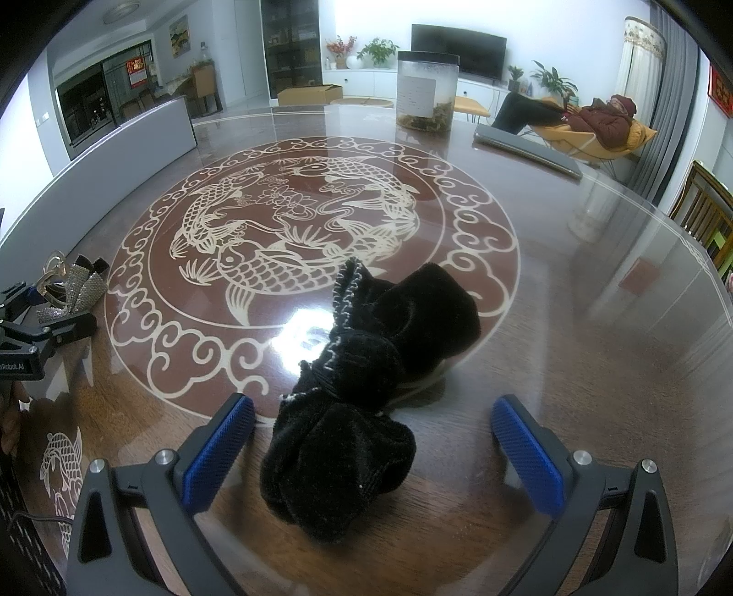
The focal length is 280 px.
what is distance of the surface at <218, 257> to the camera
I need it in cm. 17.3cm.
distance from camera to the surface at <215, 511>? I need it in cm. 8.4cm.
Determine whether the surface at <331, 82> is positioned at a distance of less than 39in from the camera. Nope.
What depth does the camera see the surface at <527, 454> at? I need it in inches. 2.9in.
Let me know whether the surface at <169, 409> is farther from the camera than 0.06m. Yep.
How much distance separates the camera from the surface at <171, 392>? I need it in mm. 115mm.
